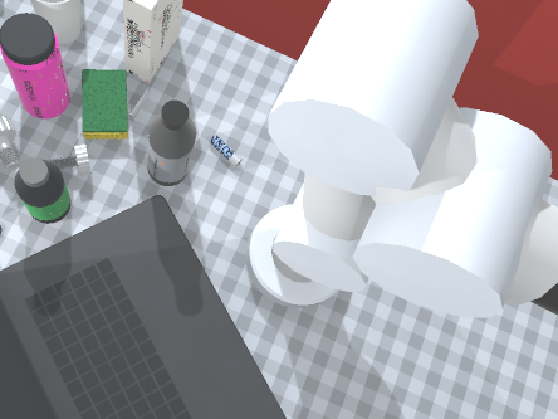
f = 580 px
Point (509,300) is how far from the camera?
~17 in.
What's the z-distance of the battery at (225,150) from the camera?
~31 in.
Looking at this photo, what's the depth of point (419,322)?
~31 in.
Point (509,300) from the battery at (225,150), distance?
~18 in.
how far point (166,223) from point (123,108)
~6 in.
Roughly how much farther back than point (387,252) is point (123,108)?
~14 in.
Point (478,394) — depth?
~31 in.
